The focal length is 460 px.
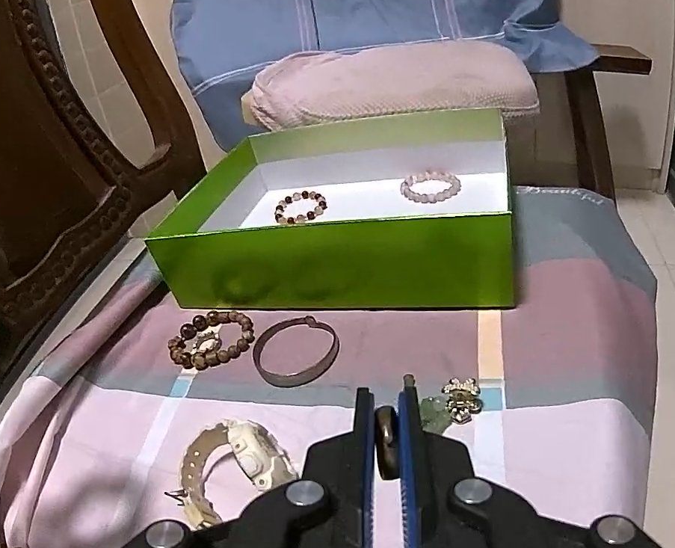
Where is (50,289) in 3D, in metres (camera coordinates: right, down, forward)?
(-0.232, 0.011, 0.318)

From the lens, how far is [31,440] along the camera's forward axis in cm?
26.5

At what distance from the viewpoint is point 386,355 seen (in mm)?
286

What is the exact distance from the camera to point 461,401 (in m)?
0.24

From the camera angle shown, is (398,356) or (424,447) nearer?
(424,447)

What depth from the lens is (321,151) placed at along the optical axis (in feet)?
1.56

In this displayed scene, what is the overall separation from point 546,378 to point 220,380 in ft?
0.69

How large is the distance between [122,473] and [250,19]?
1.06 m

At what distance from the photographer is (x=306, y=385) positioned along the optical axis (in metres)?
0.28

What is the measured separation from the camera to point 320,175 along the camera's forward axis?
491 mm

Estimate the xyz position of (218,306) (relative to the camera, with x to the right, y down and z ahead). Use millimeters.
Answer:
(-97, 26, 365)

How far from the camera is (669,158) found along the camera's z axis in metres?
1.01

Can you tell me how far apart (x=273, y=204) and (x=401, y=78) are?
22.9 cm

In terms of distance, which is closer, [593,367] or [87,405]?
[593,367]

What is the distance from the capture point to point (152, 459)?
25.8 centimetres

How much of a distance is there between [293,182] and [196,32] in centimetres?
76.2

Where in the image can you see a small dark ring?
(387, 442)
